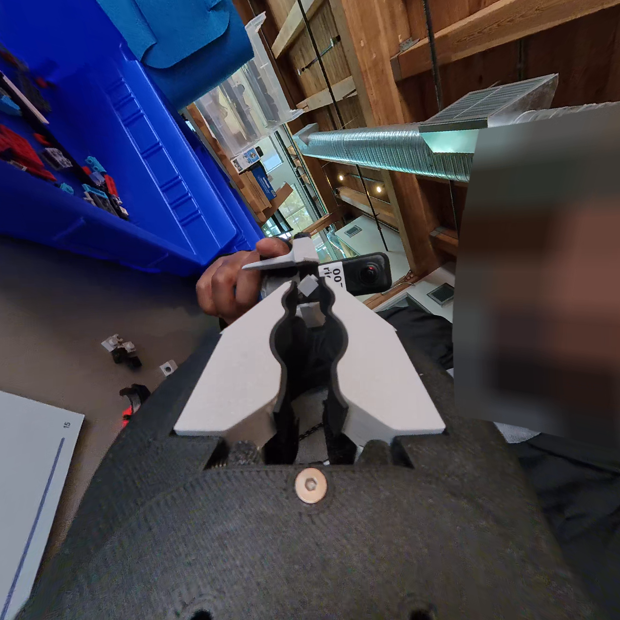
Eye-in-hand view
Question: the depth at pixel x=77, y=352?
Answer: 0.15 metres

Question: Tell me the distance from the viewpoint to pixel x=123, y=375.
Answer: 0.18 metres

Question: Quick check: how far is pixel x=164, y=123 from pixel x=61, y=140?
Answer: 0.10 metres

